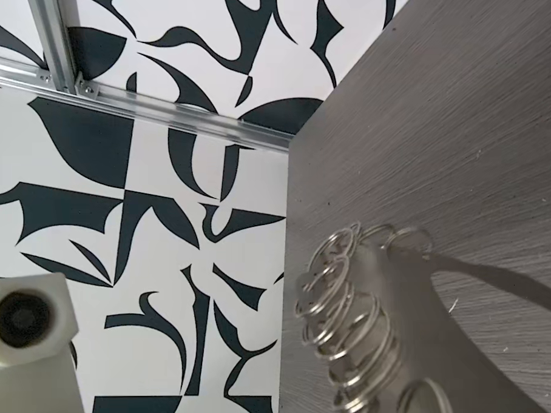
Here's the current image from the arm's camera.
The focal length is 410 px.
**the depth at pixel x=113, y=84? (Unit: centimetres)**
~76.9 centimetres

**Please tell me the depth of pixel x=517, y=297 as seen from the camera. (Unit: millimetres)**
~268 millimetres

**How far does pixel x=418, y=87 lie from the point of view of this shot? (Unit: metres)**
~0.430 metres

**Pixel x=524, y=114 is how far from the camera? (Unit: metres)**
~0.289 metres

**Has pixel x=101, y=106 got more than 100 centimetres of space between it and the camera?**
No

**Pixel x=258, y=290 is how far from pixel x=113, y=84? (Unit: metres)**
~0.432 metres

